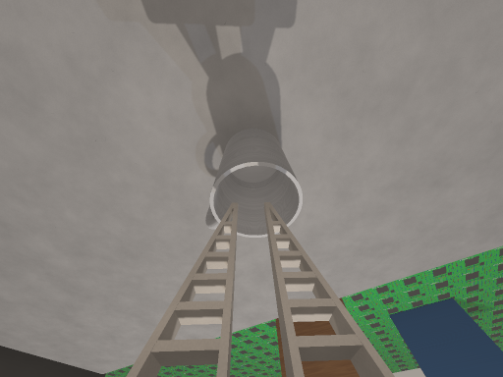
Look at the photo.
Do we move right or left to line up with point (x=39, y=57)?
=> left
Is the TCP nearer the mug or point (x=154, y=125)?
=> the mug
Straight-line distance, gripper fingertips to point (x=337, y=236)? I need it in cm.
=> 23.3 centimetres
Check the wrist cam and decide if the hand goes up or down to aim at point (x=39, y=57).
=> up
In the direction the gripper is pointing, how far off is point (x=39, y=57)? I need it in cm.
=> 10.6 centimetres
